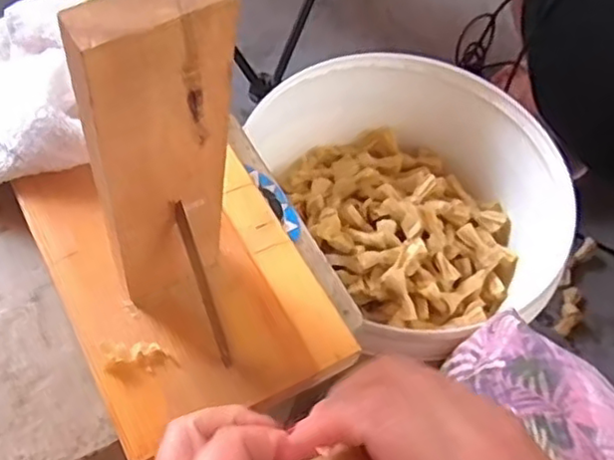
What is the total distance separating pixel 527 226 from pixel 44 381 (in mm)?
480

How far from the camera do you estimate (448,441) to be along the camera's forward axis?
0.770ft

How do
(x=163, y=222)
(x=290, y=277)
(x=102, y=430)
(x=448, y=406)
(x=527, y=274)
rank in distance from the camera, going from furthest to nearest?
1. (x=527, y=274)
2. (x=290, y=277)
3. (x=102, y=430)
4. (x=163, y=222)
5. (x=448, y=406)

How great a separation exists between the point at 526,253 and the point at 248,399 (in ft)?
1.309

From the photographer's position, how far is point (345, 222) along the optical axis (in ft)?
2.210

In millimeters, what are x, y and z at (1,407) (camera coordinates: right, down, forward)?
(-174, 102, 342)

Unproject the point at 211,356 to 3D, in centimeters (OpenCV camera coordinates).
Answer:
(-5.2, 7.0, 34.8)

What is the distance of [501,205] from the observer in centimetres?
70.5

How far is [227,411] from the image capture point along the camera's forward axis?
0.293 m

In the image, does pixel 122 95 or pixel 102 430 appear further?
pixel 102 430

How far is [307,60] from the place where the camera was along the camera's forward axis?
3.475 feet

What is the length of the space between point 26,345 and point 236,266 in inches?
5.31

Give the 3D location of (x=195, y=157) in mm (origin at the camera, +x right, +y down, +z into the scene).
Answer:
(-49, -31, 283)

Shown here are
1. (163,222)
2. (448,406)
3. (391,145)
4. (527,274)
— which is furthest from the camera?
(391,145)

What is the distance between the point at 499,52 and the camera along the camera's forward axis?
1140mm

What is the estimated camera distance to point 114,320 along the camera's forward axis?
1.162 feet

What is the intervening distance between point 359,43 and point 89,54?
3.300 feet

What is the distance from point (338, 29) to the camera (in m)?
1.166

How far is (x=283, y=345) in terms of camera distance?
14.10 inches

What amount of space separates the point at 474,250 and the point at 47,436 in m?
0.461

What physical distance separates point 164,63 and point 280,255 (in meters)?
0.184

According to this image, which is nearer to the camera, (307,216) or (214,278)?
(214,278)

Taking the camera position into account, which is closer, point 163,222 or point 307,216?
point 163,222
